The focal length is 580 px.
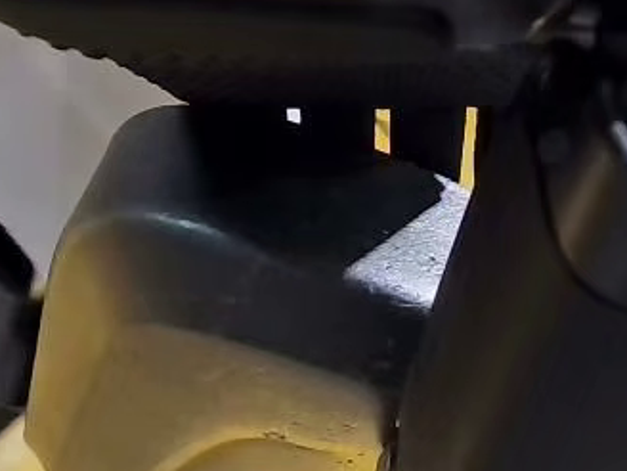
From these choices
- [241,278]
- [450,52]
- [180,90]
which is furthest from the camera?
[241,278]

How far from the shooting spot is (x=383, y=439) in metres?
0.116

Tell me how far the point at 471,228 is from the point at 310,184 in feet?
0.190

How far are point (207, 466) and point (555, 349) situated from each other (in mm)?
129

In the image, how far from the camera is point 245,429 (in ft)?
0.467

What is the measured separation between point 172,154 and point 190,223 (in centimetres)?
2.0

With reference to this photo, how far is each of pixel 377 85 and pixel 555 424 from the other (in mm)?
46

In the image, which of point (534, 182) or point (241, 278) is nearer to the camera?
point (534, 182)

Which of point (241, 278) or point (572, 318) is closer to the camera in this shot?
point (572, 318)

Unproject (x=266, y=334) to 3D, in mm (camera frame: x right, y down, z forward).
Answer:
(-9, 19, 116)

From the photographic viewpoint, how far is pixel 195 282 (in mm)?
115

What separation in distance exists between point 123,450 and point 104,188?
0.079 meters

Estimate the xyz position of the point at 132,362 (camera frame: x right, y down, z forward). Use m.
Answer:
(-0.038, 0.027, 0.132)

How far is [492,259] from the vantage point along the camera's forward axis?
0.069 m

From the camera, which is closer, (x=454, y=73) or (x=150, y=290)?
(x=454, y=73)

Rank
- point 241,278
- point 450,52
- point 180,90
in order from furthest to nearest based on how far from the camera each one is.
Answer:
point 241,278 → point 180,90 → point 450,52

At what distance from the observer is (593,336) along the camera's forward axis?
6.0cm

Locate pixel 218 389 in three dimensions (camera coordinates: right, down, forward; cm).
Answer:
(-2.0, 3.3, 13.0)

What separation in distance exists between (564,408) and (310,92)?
0.163ft

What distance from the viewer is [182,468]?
0.552 ft

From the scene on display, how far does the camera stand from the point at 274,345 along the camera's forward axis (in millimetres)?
117

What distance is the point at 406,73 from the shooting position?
0.063 metres

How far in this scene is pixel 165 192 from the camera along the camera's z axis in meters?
0.120
